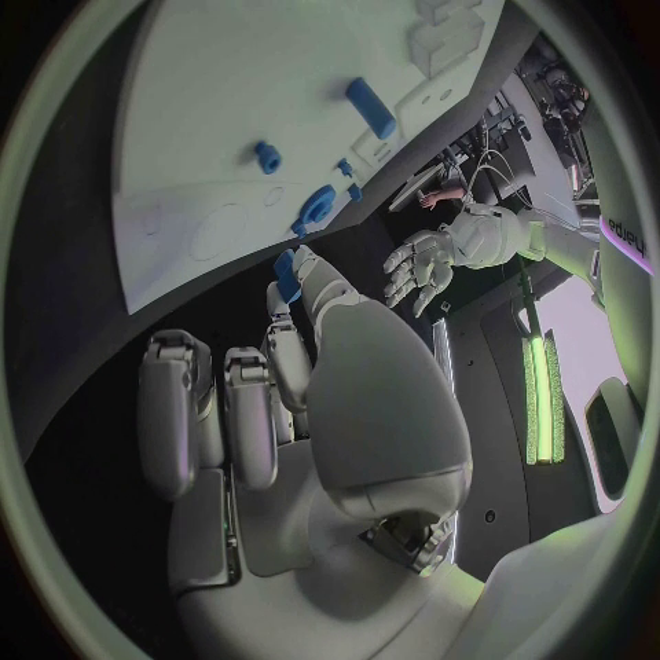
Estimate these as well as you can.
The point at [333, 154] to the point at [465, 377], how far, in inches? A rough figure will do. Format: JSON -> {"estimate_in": 88}
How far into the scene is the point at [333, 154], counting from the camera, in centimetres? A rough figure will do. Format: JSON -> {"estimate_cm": 17}
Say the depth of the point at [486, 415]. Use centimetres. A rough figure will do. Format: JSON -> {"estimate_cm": 123}
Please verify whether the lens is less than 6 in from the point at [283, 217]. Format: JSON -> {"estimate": false}
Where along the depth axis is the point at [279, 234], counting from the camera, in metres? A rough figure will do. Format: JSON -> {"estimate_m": 0.26}
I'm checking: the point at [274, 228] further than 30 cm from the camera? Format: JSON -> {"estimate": false}
